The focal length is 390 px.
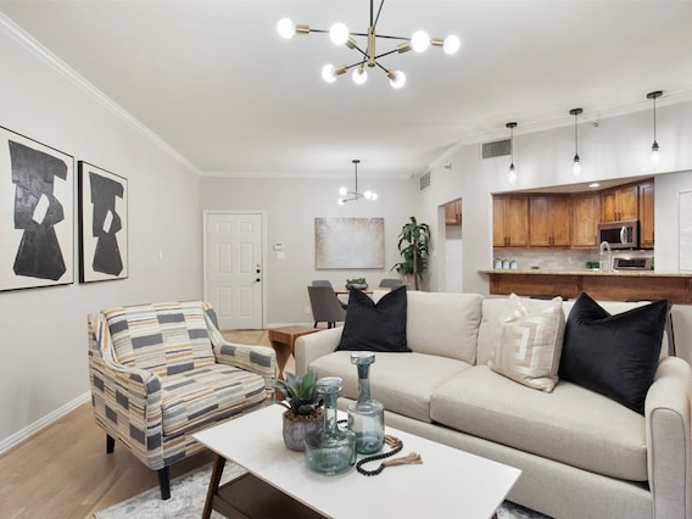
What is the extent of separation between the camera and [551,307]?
2005mm

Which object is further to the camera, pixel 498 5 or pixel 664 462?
pixel 498 5

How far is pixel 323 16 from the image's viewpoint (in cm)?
236

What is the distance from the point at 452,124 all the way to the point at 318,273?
133 inches

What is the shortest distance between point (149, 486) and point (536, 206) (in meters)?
5.77

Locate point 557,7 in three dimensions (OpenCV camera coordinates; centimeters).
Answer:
(124, -148, 223)

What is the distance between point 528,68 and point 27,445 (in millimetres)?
4319

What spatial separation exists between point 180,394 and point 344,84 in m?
2.62

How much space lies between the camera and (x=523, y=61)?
2847 millimetres

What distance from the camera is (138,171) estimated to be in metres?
4.25

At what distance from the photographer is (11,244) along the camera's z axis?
2.43m

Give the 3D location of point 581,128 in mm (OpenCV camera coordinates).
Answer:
(2469, -1370, 3969)

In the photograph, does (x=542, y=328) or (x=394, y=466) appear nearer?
(x=394, y=466)

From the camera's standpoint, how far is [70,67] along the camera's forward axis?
2.98m

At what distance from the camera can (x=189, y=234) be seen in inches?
234

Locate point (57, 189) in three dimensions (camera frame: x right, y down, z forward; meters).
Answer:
(-2.08, -0.51, 2.87)

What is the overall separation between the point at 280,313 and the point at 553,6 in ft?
17.9

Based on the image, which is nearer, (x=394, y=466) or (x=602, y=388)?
(x=394, y=466)

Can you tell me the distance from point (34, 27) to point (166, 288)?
3.16 meters

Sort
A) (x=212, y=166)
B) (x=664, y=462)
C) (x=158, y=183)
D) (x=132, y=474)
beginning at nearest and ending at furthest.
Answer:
(x=664, y=462) < (x=132, y=474) < (x=158, y=183) < (x=212, y=166)

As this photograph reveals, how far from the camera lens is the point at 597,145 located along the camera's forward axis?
3.89 meters

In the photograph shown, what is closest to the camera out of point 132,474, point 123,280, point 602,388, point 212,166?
point 602,388

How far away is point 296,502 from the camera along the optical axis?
147 cm
